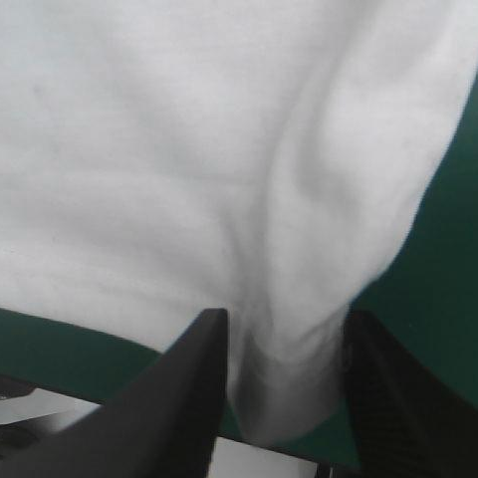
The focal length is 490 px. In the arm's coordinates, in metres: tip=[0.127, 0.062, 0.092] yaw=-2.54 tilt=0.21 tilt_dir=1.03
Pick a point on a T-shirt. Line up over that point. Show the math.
T-shirt: pixel (162, 129)
Going straight down, the gripper lands at: (286, 345)
Error right in the image ≈ -0.035 m
Error up in the image ≈ 0.048 m
Image right, in the arm's axes = (cos(yaw), sin(yaw)) = (cos(-2.54), sin(-2.54)) = (-0.824, -0.566)
Image up, in the arm's axes = (-sin(yaw), cos(yaw)) = (0.566, -0.824)
Move = error right · image right + error up · image up = -0.035 · (-0.824, -0.566) + 0.048 · (0.566, -0.824) = (0.056, -0.020) m
Goal = tip + move = (0.127, 0.062) + (0.056, -0.020) = (0.183, 0.042) m
Length of the move = √(0.056² + (-0.020)²) = 0.059 m
Already lined up (within 0.02 m)? 0.059 ≥ 0.02, so no
